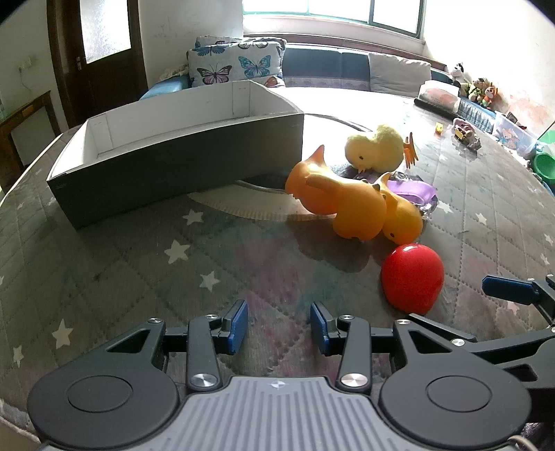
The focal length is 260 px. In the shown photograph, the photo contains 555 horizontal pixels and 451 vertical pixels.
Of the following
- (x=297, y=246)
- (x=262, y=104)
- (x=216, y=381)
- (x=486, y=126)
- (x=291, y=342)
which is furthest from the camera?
(x=486, y=126)

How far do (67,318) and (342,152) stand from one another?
36.6 centimetres

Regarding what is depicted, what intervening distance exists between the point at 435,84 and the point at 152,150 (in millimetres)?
783

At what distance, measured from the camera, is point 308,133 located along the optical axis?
371 millimetres

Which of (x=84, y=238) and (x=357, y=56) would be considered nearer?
(x=84, y=238)

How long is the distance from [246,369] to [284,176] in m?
0.210

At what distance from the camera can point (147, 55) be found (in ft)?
4.818

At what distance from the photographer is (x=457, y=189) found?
0.926 ft

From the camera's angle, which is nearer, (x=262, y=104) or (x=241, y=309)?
(x=241, y=309)

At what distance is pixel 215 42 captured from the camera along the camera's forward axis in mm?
1276

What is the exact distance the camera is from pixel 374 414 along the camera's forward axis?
0.154ft

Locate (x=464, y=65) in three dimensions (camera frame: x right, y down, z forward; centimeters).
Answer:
(175.6, -168.4, 150.3)

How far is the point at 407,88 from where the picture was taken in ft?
5.142

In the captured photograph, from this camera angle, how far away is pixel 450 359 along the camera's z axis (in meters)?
0.060

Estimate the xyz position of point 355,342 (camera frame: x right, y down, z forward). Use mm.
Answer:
(26, 34, 82)

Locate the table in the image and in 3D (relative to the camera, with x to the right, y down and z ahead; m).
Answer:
(104,278), at (-0.149, 0.030, 0.180)

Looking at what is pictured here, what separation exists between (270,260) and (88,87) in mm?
2614

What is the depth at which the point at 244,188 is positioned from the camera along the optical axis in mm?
265
